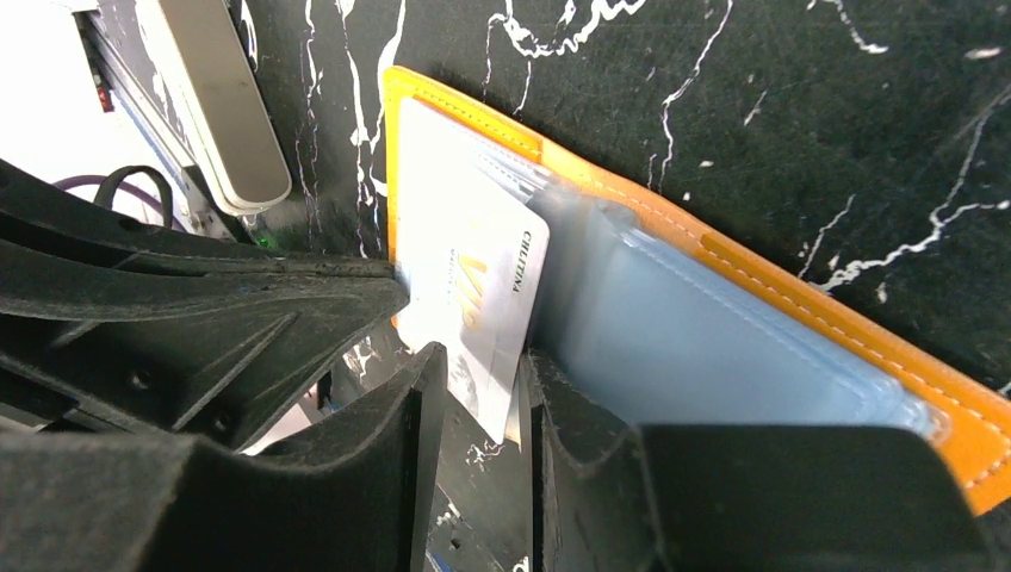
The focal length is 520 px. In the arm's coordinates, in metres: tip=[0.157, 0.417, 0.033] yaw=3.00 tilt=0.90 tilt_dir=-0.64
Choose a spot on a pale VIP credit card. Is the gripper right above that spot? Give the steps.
Pale VIP credit card: at (472, 237)
Going straight down, the gripper lands at: (484, 349)
Offset right in the picture ≈ -0.002 m
Offset up in the picture ≈ 0.034 m
Picture right, in the arm's axes = (cos(yaw), sin(yaw)) = (cos(3.00), sin(3.00)) = (-0.990, 0.141)
Picture up, in the arm's axes = (-sin(yaw), cos(yaw)) = (-0.141, -0.990)
Move = offset right * picture right + offset up * picture up = -0.002 * (-0.990, 0.141) + 0.034 * (-0.141, -0.990) = (-0.003, -0.034) m
Goal = tip + move = (0.157, 0.417) + (-0.003, -0.034) = (0.154, 0.383) m
Length of the move = sqrt((-0.003)^2 + (-0.034)^2) = 0.034 m
Lined up (within 0.02 m)? 0.034 >= 0.02, so no
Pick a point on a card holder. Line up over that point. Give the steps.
Card holder: at (942, 404)
Going straight down, the gripper lands at: (484, 349)
Offset right in the picture ≈ 0.097 m
Offset up in the picture ≈ 0.033 m (measured parallel to the ground, though from here the point appears below the landing spot)
Picture right, in the arm's axes = (cos(yaw), sin(yaw)) = (cos(3.00), sin(3.00)) = (-0.990, 0.141)
Picture up, in the arm's axes = (-sin(yaw), cos(yaw)) = (-0.141, -0.990)
Move = offset right * picture right + offset up * picture up = 0.097 * (-0.990, 0.141) + 0.033 * (-0.141, -0.990) = (-0.101, -0.019) m
Goal = tip + move = (0.157, 0.417) + (-0.101, -0.019) = (0.056, 0.398) m
Length of the move = sqrt((-0.101)^2 + (-0.019)^2) = 0.103 m
Lined up to begin with (within 0.02 m)? 0.103 >= 0.02, so no
